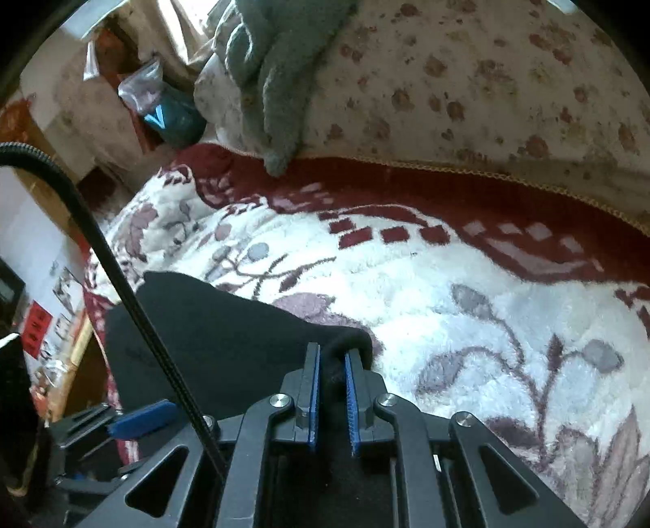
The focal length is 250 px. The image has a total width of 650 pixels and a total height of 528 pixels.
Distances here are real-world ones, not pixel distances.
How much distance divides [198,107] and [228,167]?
420 millimetres

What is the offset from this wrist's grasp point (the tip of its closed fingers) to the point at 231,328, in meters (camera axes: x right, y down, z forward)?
(-0.060, -0.012, 0.018)

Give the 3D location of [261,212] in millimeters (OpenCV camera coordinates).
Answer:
(-89, -103, 323)

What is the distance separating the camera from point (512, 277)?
0.13 metres

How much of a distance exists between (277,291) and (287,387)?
0.11 m

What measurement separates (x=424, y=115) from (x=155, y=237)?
19.87 inches

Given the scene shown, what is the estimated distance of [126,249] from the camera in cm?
39.6

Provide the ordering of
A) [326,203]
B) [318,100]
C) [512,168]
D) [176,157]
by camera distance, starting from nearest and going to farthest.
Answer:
[512,168] → [326,203] → [318,100] → [176,157]

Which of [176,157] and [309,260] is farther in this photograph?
[176,157]

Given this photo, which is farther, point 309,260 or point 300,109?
point 300,109

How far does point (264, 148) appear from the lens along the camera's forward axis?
390mm

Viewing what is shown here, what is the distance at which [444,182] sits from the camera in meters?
0.22

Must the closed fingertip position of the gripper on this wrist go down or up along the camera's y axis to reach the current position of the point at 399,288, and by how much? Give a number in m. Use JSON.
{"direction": "up", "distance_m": 0.037}

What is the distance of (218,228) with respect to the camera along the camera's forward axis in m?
0.35

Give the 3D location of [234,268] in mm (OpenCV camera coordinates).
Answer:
(-92, -20, 238)

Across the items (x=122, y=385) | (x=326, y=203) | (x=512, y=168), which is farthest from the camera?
(x=326, y=203)

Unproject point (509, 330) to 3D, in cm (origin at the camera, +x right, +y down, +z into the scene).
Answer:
(9.8, 2.2, 10.8)

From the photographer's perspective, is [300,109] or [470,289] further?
[300,109]

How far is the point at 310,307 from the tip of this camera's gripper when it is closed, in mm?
47

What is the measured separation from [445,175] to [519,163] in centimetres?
8.5

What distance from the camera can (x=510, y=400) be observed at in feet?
0.28

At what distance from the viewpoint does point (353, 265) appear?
7.20 inches

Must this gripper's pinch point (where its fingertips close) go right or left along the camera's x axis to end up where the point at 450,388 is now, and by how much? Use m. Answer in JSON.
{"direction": "right", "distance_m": 0.058}

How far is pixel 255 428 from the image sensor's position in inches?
2.53

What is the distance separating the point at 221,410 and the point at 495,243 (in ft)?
0.68

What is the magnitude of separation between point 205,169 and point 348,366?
537 millimetres

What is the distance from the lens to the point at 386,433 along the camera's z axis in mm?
64
